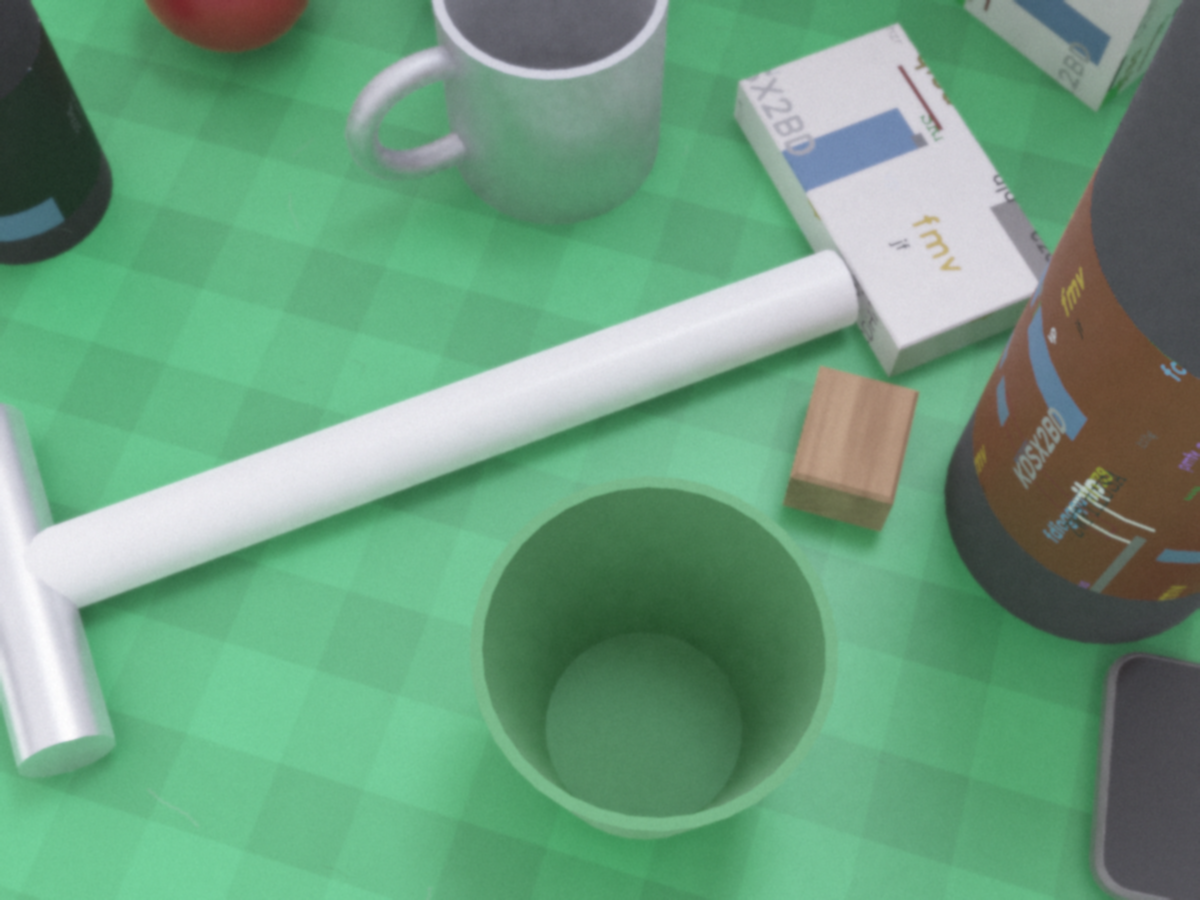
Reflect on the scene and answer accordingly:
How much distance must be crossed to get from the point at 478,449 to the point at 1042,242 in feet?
0.63

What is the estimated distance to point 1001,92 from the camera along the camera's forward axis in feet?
1.79

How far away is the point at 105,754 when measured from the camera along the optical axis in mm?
443

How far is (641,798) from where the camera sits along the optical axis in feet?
1.44

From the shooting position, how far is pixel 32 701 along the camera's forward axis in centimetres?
42.6

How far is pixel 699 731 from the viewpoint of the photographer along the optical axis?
44.6 centimetres

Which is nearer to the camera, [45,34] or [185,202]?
[45,34]

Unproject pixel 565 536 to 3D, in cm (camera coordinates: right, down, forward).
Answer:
(-0.9, 2.2, 40.1)

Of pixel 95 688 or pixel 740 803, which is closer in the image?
pixel 740 803

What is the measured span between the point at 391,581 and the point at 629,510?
100mm

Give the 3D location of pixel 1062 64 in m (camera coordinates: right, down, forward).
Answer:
(0.161, -0.134, 0.540)

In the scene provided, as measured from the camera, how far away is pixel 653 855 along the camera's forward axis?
435 mm

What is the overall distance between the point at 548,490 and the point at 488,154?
11.0 cm

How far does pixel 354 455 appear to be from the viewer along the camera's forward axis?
0.46 metres

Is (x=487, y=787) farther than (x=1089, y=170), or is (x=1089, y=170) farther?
(x=1089, y=170)

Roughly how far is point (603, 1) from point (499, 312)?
11.0 cm

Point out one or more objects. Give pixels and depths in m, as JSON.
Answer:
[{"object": "mug", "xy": [529, 116], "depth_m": 0.469}, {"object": "box", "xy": [895, 195], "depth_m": 0.504}]

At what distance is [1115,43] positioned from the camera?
1.686 ft
